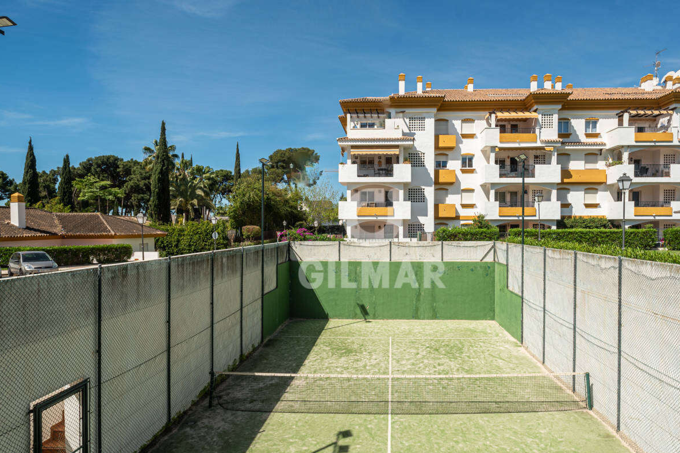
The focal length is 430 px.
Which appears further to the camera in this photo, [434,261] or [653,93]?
[653,93]

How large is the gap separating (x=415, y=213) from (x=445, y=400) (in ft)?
88.3

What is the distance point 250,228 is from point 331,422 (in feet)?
151

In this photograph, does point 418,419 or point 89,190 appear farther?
point 89,190

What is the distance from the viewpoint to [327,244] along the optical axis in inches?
799

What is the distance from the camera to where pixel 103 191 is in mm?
77840

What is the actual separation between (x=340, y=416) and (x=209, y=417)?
2.94 m

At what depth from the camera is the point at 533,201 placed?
1403 inches

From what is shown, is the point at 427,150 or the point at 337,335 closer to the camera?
the point at 337,335

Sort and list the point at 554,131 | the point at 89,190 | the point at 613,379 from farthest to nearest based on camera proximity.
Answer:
the point at 89,190 → the point at 554,131 → the point at 613,379

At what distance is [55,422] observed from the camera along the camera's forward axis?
735 centimetres

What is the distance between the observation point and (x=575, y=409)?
9606 millimetres

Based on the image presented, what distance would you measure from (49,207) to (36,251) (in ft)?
111

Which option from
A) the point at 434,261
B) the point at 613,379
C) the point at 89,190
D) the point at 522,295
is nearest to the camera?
the point at 613,379

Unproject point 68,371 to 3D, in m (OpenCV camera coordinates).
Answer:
(-3.78, 2.04, 6.25)

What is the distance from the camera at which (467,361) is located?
13540 millimetres

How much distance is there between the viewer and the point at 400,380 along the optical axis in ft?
39.5

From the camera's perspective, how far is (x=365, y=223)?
37175 millimetres

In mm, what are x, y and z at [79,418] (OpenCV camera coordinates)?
(-3835, 2864, 6580)

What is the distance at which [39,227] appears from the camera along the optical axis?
118 feet

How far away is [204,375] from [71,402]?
462 centimetres

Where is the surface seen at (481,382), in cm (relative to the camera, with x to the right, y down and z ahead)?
(398, 437, 1151)

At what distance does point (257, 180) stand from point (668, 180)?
154 feet
